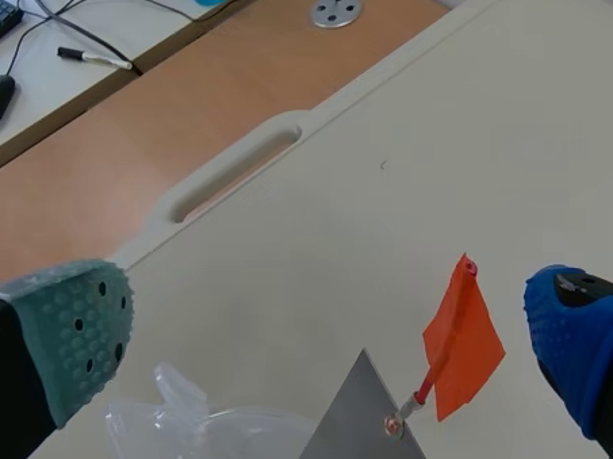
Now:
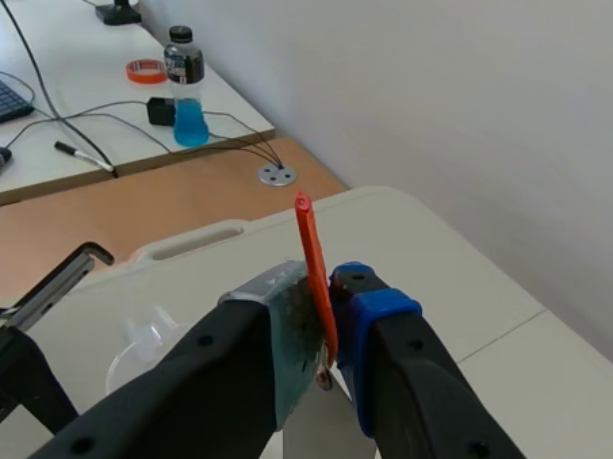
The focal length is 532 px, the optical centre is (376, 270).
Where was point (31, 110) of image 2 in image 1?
[21, 14]
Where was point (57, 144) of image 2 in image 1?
[60, 51]
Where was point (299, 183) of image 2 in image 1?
[368, 14]
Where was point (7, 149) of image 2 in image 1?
[8, 76]
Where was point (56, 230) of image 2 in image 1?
[89, 168]
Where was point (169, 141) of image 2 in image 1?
[188, 4]
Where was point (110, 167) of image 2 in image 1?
[127, 63]
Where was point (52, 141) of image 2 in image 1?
[53, 49]
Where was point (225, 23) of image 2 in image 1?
out of view
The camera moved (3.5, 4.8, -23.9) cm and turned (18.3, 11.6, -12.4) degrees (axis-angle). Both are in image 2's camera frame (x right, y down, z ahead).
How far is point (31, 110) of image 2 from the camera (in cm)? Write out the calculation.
Same point in image 1: (21, 14)
Lens distortion: too large to triangulate
Depth: about 106.1 cm
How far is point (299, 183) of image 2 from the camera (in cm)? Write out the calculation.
Same point in image 1: (368, 14)
Lens distortion: small
With the camera's turn undone = (368, 14) rotated by (-18.3, -11.6, 12.4) degrees = (298, 191)
Shift in y = 191 - 183 = 8 px, too small to triangulate
Depth: about 104.2 cm
